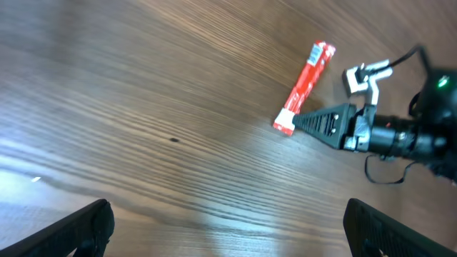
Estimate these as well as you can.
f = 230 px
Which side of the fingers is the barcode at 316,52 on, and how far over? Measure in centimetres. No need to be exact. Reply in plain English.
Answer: The left/right displacement of the barcode at 316,52 relative to the tool tip is 14 centimetres right.
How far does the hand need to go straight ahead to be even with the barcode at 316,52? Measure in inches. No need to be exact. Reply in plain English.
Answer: For the fingertips to be even with the barcode at 316,52, the arm must advance 12 inches.
